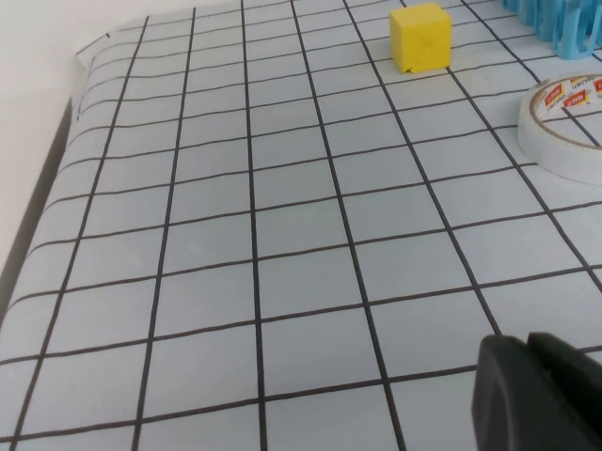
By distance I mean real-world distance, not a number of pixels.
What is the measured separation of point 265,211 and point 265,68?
0.694 feet

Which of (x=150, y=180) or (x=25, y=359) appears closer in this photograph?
(x=25, y=359)

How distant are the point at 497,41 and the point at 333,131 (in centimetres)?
18.4

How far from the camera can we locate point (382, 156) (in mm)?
374

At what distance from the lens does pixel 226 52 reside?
0.544 m

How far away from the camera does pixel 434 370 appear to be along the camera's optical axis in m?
0.241

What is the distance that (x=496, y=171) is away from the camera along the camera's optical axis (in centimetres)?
34.6

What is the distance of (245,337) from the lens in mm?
267

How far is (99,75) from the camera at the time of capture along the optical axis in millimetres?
536

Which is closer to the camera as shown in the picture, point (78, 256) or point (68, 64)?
point (78, 256)

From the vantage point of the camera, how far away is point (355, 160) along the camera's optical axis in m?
0.375

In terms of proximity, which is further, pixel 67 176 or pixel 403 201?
pixel 67 176

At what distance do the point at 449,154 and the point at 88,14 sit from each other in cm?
43.4

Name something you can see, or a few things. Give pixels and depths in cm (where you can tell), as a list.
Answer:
- tape roll (564,128)
- grid mat (282,236): 32.2 cm

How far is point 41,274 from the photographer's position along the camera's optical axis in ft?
1.052

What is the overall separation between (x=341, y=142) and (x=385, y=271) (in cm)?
13.3

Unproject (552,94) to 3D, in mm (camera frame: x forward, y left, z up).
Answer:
(386, -166, 92)

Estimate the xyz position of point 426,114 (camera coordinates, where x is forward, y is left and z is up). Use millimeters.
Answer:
(410, -87, 85)
